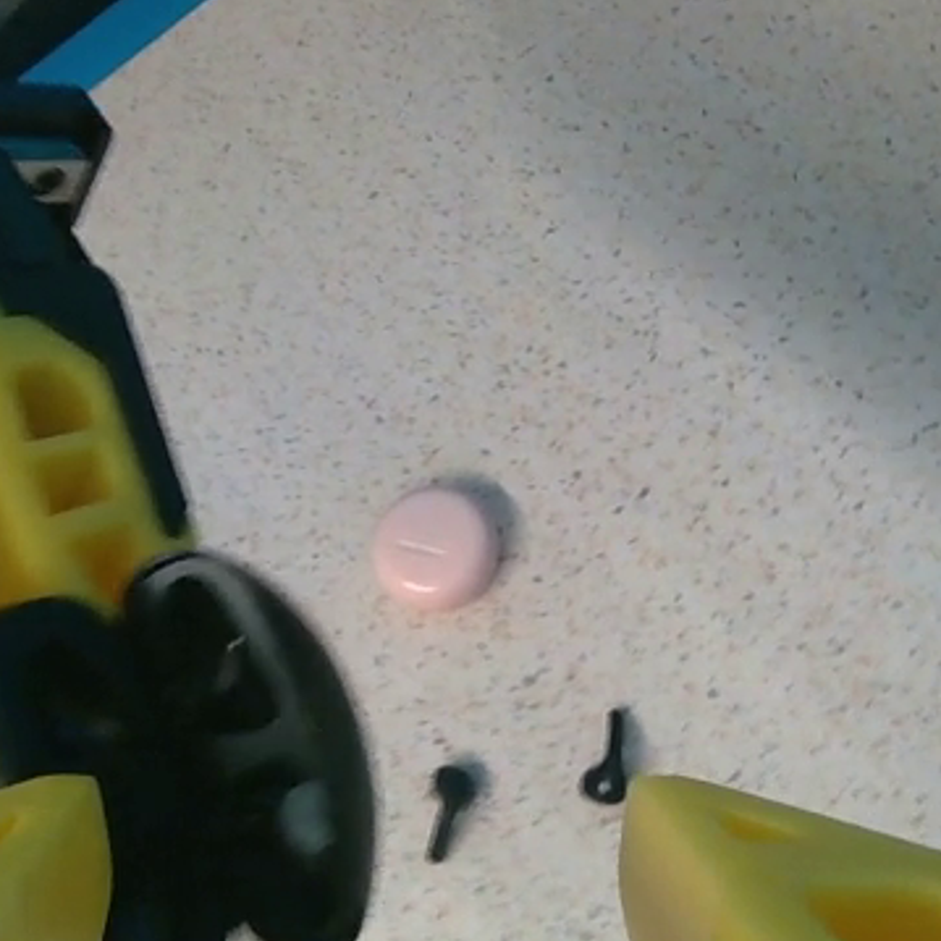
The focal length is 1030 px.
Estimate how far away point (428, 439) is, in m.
0.435
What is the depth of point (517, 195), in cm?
48.2
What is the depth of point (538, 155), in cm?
48.9
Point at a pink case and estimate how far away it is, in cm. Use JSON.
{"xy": [436, 551], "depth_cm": 38.8}
